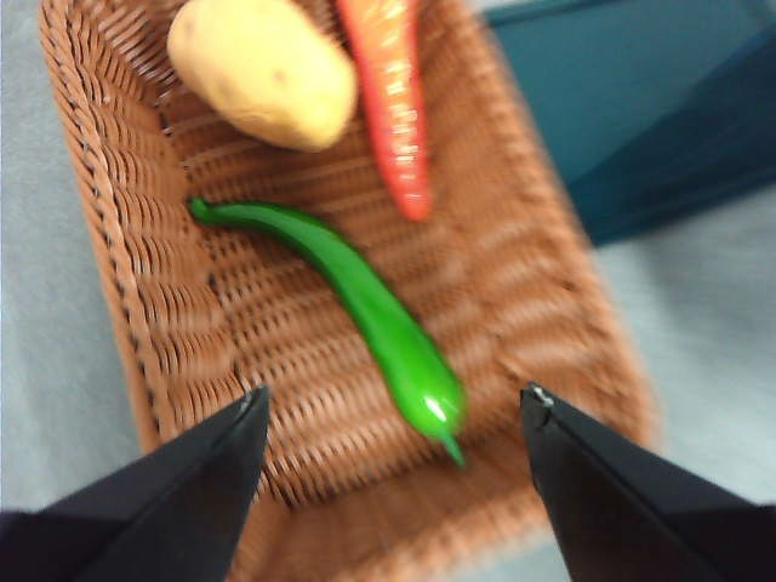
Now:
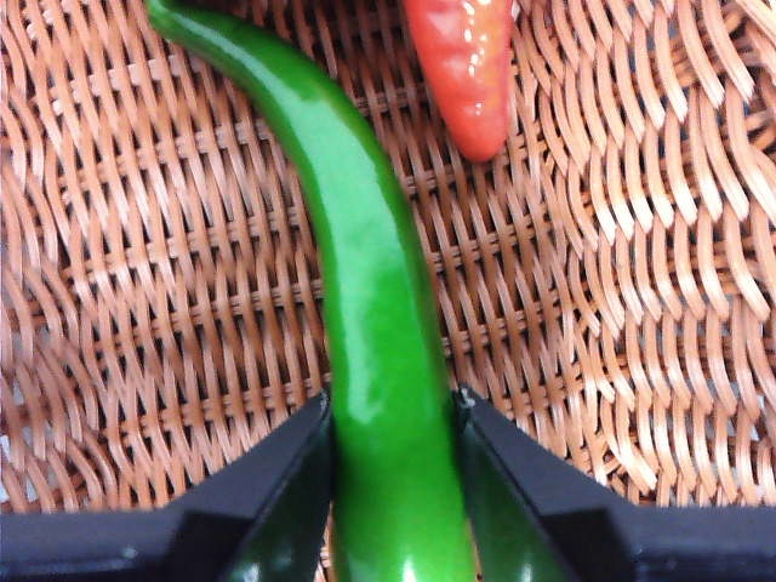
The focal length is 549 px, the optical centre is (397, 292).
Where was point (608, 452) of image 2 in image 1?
[504, 366]
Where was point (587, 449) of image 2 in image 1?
[492, 364]
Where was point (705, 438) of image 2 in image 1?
[543, 337]
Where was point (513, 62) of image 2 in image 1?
[427, 176]
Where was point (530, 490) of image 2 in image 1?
on the gripper
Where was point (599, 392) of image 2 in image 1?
[494, 334]
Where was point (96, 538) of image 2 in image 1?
on the gripper
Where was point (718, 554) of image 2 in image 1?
on the gripper
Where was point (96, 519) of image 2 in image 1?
on the gripper
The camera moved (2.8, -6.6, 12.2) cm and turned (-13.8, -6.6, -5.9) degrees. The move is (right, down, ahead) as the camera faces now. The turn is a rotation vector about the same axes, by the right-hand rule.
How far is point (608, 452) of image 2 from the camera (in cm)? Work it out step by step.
Same point in image 1: (504, 366)
Lens distortion: small
Corrected for the turn = (504, 366) rotated by (13.8, 6.6, 5.9) degrees = (569, 248)
Shift in y = 248 - 452 = -204 px
Pixels from centre = 248 - 292 = -44 px
Depth = (focal length * move down - pixels from centre * move ahead) / shift = (549 * (-6.6) - (-44) * 12.2) / (-204) = (-3623.4 - (-536.8)) / (-204) = -3086.6 / (-204) = 15.1 cm
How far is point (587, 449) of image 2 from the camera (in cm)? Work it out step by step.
Same point in image 1: (492, 364)
Lens distortion: small
Corrected for the turn = (492, 364) rotated by (13.8, 6.6, 5.9) degrees = (557, 244)
Shift in y = 244 - 449 = -205 px
Pixels from centre = 244 - 292 = -48 px
Depth = (focal length * move down - pixels from centre * move ahead) / shift = (549 * (-6.6) - (-48) * 12.2) / (-205) = (-3623.4 - (-585.6)) / (-205) = -3037.8 / (-205) = 14.8 cm
